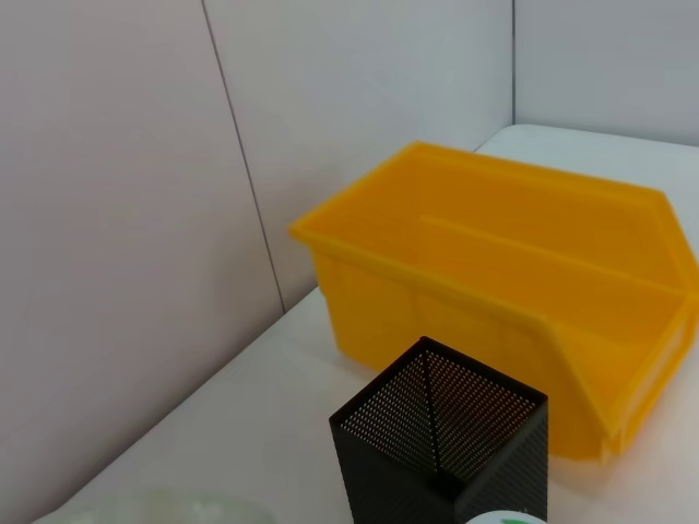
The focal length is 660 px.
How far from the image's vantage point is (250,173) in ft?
1.627

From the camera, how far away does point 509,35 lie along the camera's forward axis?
735 millimetres

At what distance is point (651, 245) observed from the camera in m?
0.411

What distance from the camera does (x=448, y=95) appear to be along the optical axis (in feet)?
2.214

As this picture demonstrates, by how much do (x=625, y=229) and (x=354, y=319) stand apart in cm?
18.1

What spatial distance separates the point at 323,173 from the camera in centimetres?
55.9

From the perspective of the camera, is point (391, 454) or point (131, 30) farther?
point (131, 30)

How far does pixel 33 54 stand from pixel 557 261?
13.69 inches

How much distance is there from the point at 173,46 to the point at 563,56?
0.468m

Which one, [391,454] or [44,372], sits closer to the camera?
[391,454]

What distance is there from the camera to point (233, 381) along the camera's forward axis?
49.8cm

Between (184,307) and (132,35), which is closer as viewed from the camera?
(132,35)

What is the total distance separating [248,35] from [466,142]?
1.100ft

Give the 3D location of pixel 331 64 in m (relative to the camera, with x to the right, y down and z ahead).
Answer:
(-0.008, -0.159, 0.531)

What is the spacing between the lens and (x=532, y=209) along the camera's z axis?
0.456 meters

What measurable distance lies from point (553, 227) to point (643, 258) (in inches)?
2.38

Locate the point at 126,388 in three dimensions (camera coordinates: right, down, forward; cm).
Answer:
(-14.8, 8.5, 46.0)

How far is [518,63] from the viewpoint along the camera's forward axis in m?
0.757

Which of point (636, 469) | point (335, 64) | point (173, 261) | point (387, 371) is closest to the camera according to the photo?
point (387, 371)

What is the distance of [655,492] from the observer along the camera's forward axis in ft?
1.212

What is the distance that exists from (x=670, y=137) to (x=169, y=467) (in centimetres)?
58.9

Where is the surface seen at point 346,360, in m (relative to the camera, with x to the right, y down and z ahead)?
(0.004, 0.072, 0.496)

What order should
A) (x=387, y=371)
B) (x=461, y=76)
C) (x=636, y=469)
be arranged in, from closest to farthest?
(x=387, y=371), (x=636, y=469), (x=461, y=76)
